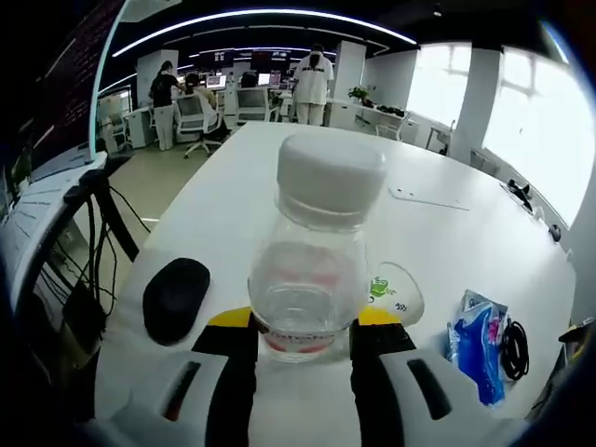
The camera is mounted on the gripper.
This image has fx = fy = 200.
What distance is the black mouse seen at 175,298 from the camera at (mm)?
I'd say 153 mm.
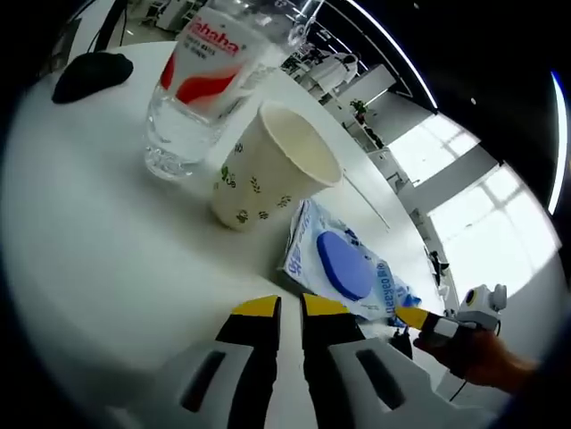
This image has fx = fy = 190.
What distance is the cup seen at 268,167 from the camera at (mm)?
I'd say 89 mm.
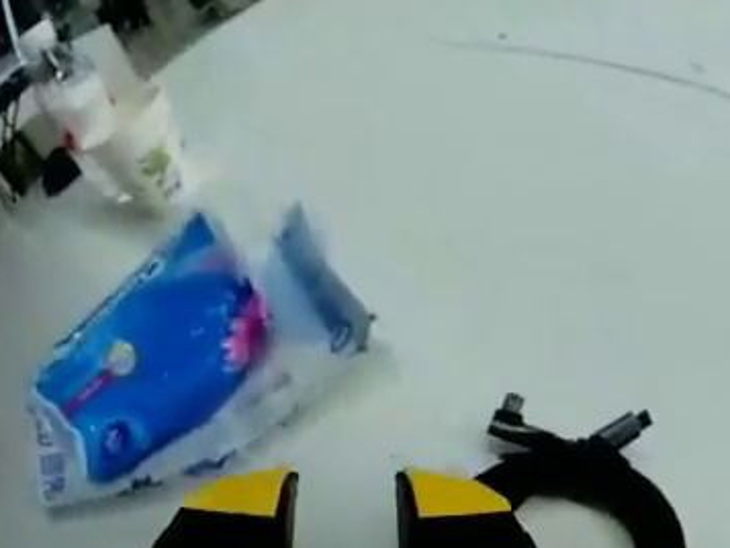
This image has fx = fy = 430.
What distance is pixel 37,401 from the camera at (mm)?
I'd say 162 mm.
